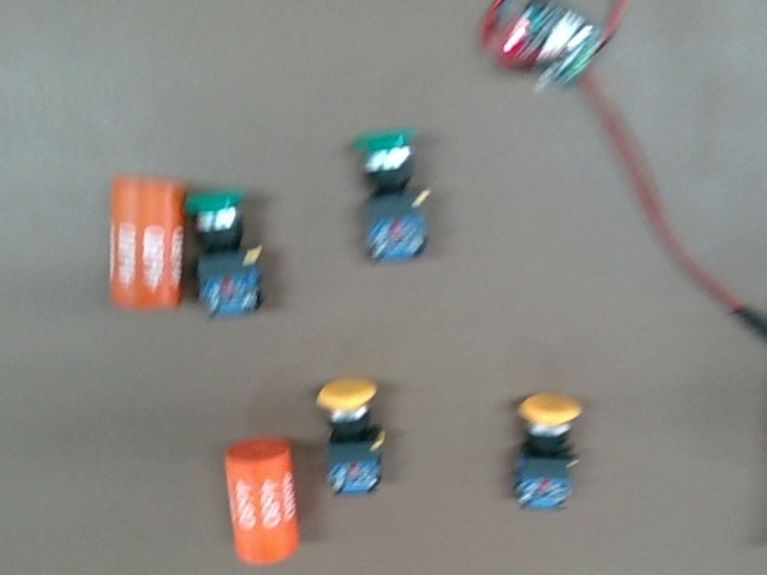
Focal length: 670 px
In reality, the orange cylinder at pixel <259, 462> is 1.7 inches wide.
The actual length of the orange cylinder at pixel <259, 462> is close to 3.5 inches.
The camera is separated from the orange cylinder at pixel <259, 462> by 18.0 inches.
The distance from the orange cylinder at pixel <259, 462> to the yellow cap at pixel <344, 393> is 2.9 inches.
